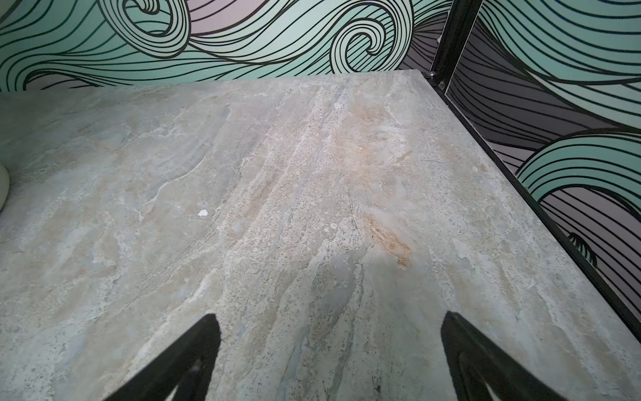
**Which sits in front relative to the camera, the spot at pixel (61, 243) or the spot at pixel (197, 101)?**
the spot at pixel (61, 243)

**what is distance of the spot at pixel (231, 18) to the camera**
around 341 millimeters

**For this image, determine the depth of the spot at pixel (195, 298).**
around 166 millimeters

**What depth does the camera see the spot at pixel (350, 289) at?**
around 171 millimeters

**How far is the spot at pixel (288, 155) from me, looking through this camera?**
around 261 millimeters

**How far does the spot at pixel (518, 241) lie from the point of view of this shot?**
around 198 millimeters

